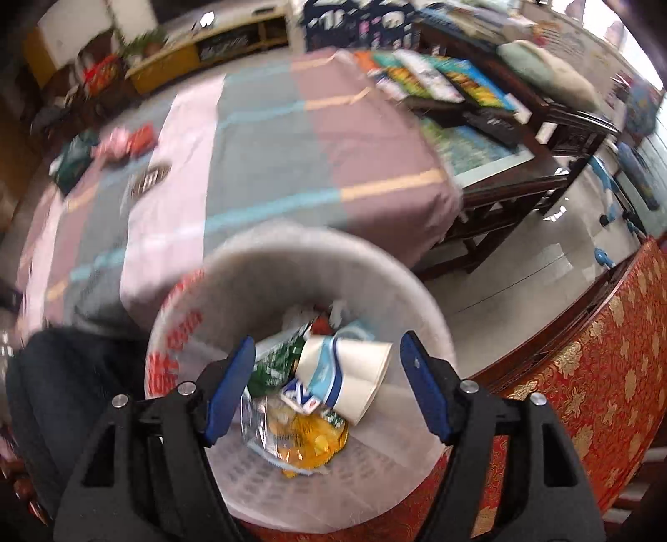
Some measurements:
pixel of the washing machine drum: Not in frame.
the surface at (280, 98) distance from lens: 366 mm.
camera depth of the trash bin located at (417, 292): 207 mm.
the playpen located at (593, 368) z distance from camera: Not visible.
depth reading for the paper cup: 237 mm.
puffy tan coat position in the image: No puffy tan coat in view.
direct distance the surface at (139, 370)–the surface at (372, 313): 343 mm.
